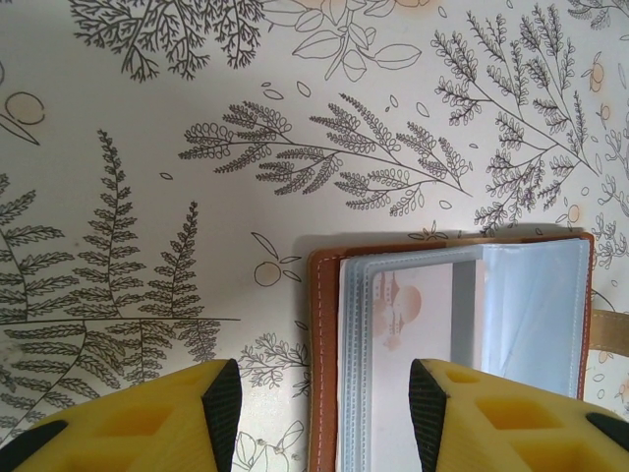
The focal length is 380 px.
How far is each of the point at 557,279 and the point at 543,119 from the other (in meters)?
0.072

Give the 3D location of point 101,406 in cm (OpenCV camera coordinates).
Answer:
(-3.8, 3.0, 6.7)

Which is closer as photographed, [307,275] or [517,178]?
[307,275]

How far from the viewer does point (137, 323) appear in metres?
0.103

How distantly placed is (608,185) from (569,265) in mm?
64

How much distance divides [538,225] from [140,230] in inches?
6.61

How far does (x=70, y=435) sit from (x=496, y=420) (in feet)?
0.237

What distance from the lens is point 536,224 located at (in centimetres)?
17.6

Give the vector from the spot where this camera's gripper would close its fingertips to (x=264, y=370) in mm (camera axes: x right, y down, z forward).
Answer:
(-19, 8, 28)

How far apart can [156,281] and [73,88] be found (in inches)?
2.06

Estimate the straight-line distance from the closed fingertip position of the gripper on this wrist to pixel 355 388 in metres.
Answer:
0.037

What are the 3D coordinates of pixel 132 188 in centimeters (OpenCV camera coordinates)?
(-4.9, -1.3, 10.0)

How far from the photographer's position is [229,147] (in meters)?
0.110

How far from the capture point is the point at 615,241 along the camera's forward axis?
8.23 inches

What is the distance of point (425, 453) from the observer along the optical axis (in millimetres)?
82

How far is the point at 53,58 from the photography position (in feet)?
0.294

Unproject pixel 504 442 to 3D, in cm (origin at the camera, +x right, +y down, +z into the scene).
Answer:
(2.8, 3.0, 5.6)

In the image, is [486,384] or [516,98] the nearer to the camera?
[486,384]

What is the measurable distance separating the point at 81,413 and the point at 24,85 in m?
0.074

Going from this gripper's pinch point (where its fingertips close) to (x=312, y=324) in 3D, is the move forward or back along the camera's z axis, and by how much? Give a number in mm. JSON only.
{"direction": "forward", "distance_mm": 28}

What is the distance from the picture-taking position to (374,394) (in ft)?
0.421

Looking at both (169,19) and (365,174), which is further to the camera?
(365,174)

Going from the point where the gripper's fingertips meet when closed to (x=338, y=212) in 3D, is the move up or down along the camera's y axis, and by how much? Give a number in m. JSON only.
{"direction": "up", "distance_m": 0.042}

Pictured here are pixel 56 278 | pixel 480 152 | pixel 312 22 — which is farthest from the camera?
pixel 480 152

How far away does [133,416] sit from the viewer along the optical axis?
0.070m

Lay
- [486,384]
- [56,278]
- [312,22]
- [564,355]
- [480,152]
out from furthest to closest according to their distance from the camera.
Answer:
[564,355], [480,152], [312,22], [56,278], [486,384]

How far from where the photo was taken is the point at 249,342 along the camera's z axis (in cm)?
11.9
